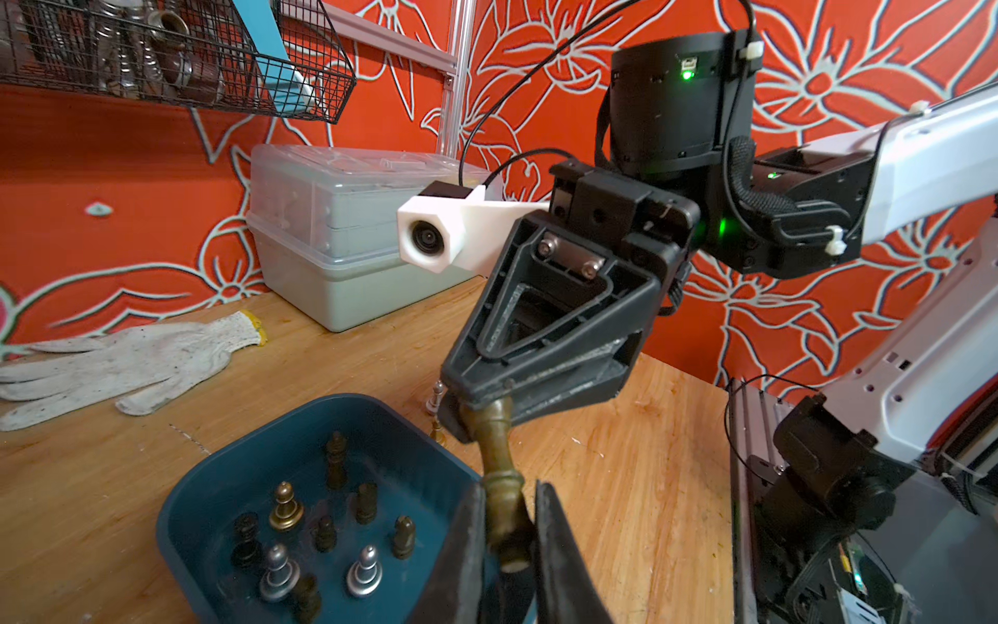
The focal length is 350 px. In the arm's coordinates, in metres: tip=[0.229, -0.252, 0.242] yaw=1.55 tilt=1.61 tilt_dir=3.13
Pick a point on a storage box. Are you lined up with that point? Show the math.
Storage box: at (205, 487)
Where the gripper would land if it went straight down: (505, 499)
Error right in the image: about -0.190 m
Error up in the image: about 0.113 m
Image right, in the arm's axes = (cos(yaw), sin(yaw)) = (cos(1.55), sin(1.55)) = (0.021, 1.000)
Image up, in the arm's axes = (-sin(yaw), cos(yaw)) = (-1.000, 0.021)
Move = error right * image right + error up * image up = -0.190 * (0.021, 1.000) + 0.113 * (-1.000, 0.021) = (-0.117, -0.188) m
Goal = tip + move = (0.229, -0.252) + (-0.117, -0.188) = (0.112, -0.440) m
Distance to move = sqrt((-0.117)^2 + (-0.188)^2) = 0.221 m
Lined up (within 0.02 m)? 0.221 >= 0.02, so no
